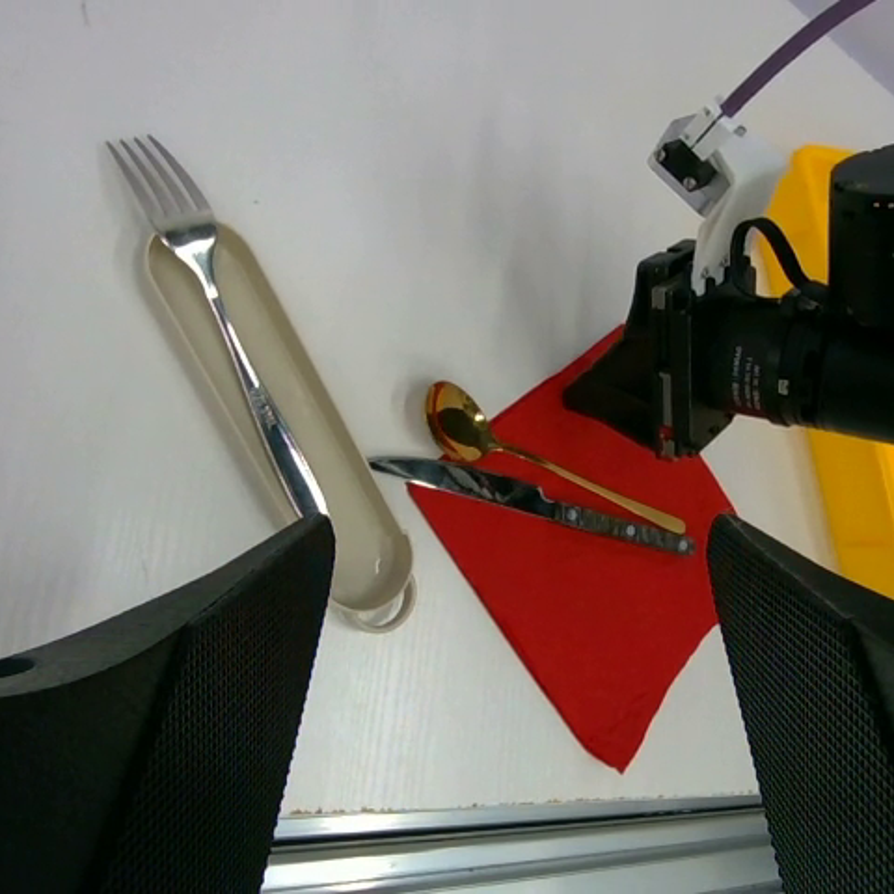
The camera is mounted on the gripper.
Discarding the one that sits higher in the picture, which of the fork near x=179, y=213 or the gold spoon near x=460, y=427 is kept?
the gold spoon
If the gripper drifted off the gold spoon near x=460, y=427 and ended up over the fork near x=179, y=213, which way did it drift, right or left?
left
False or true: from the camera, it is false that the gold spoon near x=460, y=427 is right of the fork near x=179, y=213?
false
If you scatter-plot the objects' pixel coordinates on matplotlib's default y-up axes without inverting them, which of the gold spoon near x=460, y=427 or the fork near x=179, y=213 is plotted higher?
the gold spoon
